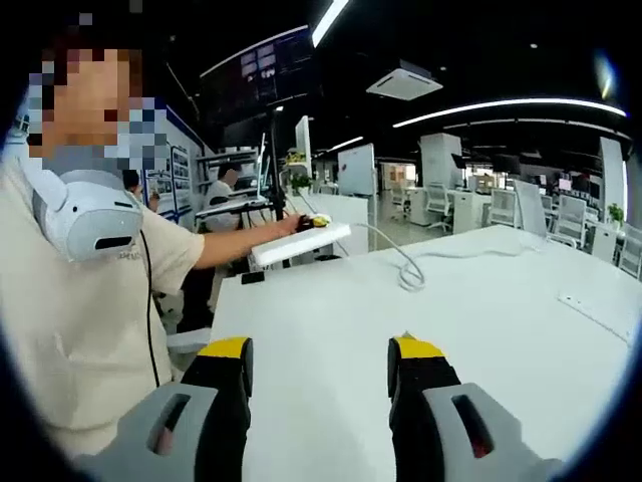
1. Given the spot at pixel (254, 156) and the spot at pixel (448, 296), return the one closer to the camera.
the spot at pixel (448, 296)
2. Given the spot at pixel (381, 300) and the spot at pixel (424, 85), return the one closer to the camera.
the spot at pixel (381, 300)
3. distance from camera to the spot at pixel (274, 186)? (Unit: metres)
0.88 m
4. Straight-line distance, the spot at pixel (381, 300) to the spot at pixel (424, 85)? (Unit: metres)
3.43 m
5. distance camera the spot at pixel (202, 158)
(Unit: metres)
4.01 m
